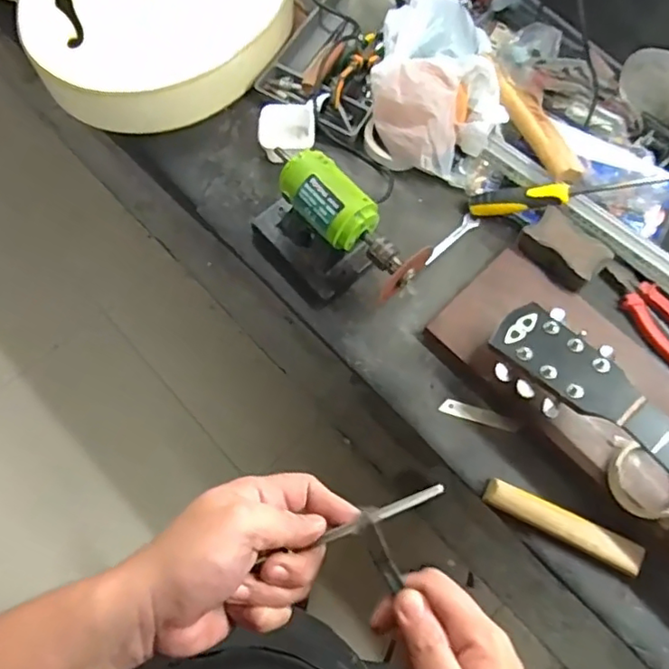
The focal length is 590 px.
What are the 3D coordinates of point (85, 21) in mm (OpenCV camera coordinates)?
(-340, -428, 806)

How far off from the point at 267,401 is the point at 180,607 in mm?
1273

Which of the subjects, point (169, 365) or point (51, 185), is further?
point (51, 185)

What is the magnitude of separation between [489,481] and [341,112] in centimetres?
54.3

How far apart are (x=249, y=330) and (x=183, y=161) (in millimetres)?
775

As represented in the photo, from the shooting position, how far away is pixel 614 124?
2.686 feet

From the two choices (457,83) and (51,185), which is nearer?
(457,83)

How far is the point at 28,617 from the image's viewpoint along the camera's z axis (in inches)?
12.99

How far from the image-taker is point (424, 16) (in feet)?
2.69

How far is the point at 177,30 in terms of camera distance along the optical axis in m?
0.82

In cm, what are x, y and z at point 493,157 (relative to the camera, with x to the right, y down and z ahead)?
(21.9, -24.4, 81.3)

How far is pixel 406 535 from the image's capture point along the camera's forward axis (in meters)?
1.42

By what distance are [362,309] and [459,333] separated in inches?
5.03

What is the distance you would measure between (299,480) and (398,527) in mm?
1078

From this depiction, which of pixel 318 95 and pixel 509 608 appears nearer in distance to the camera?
pixel 318 95

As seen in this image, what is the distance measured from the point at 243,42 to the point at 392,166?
26.9 centimetres

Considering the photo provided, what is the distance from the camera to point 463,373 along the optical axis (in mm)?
747

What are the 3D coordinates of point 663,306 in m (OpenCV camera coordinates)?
(0.424, -0.036, 0.760)

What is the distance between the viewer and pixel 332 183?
2.283ft

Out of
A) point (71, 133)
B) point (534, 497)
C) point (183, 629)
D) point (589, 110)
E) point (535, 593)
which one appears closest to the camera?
point (183, 629)

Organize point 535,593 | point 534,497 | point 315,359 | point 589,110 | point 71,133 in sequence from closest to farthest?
point 534,497 < point 589,110 < point 535,593 < point 315,359 < point 71,133

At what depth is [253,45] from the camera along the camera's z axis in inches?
32.62

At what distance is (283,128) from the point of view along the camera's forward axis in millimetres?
829
